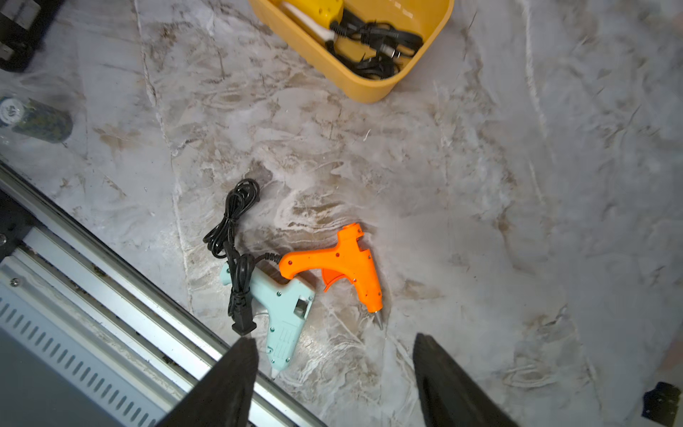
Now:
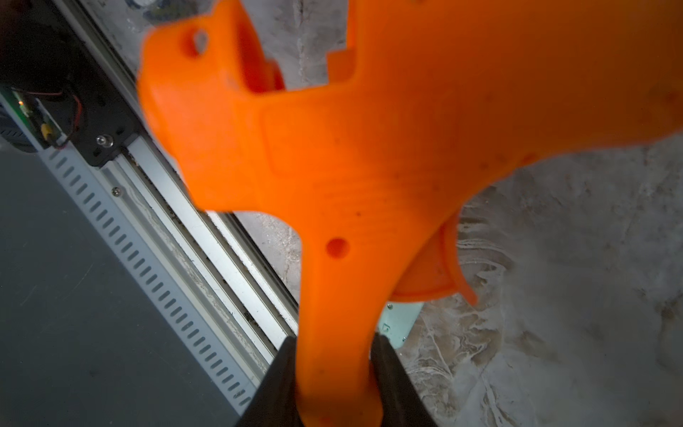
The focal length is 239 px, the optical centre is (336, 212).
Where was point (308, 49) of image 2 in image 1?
[165, 118]
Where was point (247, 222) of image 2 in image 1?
[145, 270]
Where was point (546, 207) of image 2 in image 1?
[382, 177]
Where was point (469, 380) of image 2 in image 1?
[378, 343]
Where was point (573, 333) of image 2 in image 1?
[443, 268]
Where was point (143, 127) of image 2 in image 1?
[36, 218]
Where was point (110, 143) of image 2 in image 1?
[3, 241]
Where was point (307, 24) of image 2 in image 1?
[161, 102]
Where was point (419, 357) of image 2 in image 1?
[330, 337]
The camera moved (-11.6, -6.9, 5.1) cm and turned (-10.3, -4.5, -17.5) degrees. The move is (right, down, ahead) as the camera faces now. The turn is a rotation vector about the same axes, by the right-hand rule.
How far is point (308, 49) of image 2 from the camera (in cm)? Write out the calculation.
Same point in image 1: (165, 118)
Lens distortion: small, but non-square pixels can throw off triangulation
Depth ≈ 24.2 cm
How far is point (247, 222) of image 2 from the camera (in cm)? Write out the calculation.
Same point in image 1: (145, 270)
Lens distortion: small
With the camera's turn undone = (145, 270) rotated by (10.3, 4.5, 17.5) degrees = (173, 171)
Disparity in x = 173 - 247 = -74 px
Pixels from centre = 173 - 336 = -163 px
Depth = (focal length · move right - pixels from centre · move ahead) / disparity = (239 · (-11.6) - (-163) · 5.1) / (-74) = (-2772.4 - (-831.3)) / (-74) = -1941.1 / (-74) = 26.2 cm
